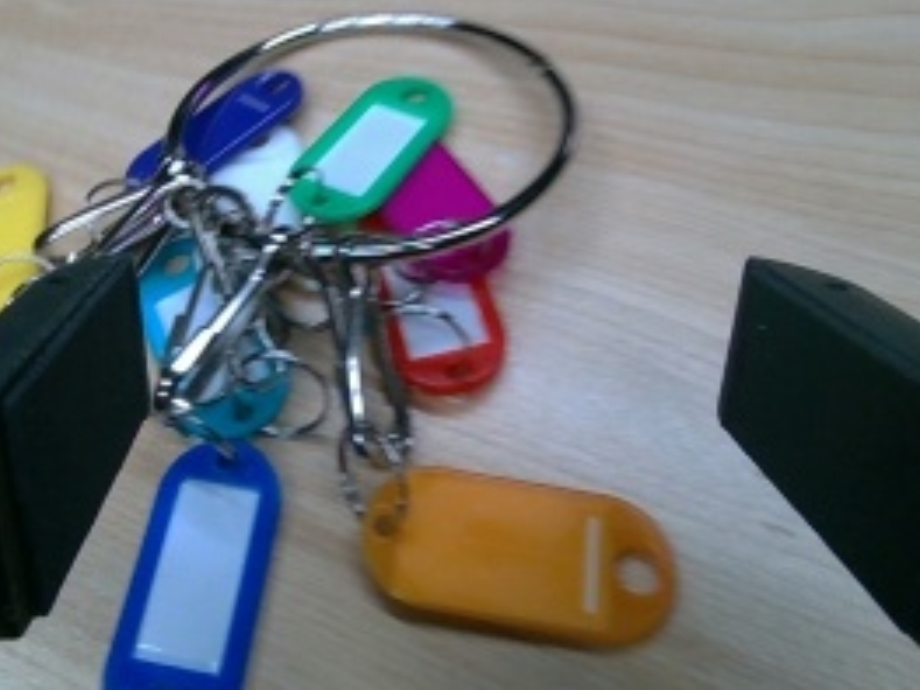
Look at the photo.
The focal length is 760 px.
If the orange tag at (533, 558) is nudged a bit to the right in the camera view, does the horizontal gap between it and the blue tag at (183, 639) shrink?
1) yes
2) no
2) no
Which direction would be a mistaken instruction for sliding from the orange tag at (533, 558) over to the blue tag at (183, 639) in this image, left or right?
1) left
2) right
2) right
